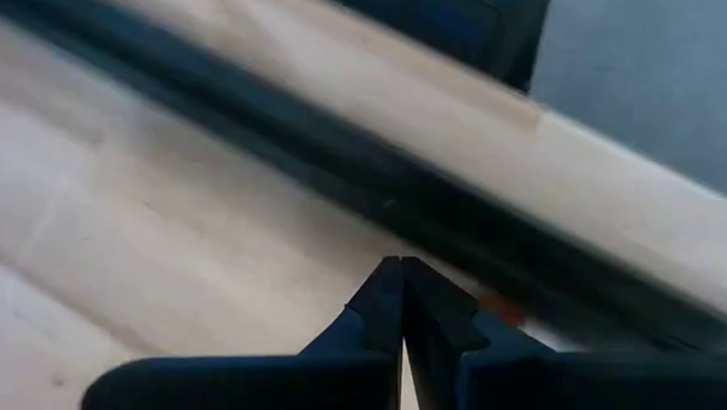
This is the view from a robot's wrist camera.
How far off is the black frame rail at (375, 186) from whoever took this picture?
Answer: 11.0 cm
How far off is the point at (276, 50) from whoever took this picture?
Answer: 10.7 cm
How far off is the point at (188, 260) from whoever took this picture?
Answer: 13.8 cm
